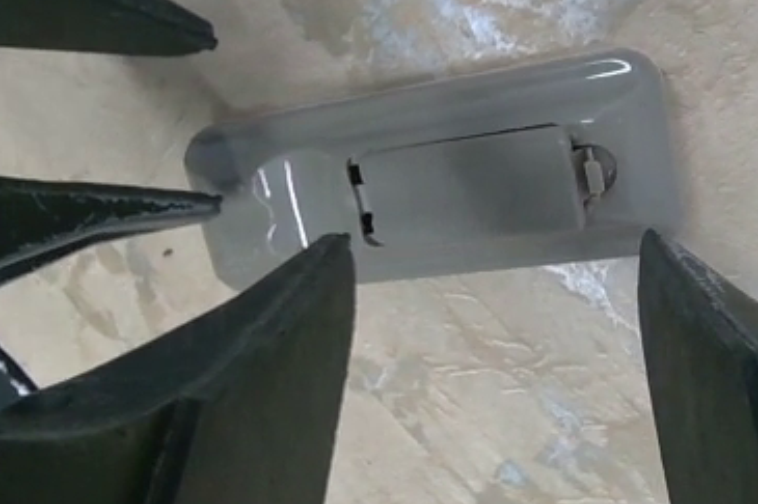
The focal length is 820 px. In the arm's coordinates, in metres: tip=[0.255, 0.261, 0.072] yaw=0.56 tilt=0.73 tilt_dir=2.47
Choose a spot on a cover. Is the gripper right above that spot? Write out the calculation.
Cover: at (464, 187)
Spot straight below the gripper: (548, 194)
Error right in the image ≈ -0.021 m
Error up in the image ≈ 0.000 m
Image right, in the arm's axes = (cos(yaw), sin(yaw)) = (cos(0.56), sin(0.56)) = (0.847, 0.531)
Image up, in the arm's axes = (-sin(yaw), cos(yaw)) = (-0.531, 0.847)
Move = error right × image right + error up × image up = -0.021 × (0.847, 0.531) + 0.000 × (-0.531, 0.847) = (-0.018, -0.011) m
New position = tip + move = (0.255, 0.261) + (-0.018, -0.011) = (0.237, 0.250) m
Distance to move = √((-0.018)² + (-0.011)²) = 0.021 m
Lined up (within 0.02 m)? 0.021 ≥ 0.02, so no
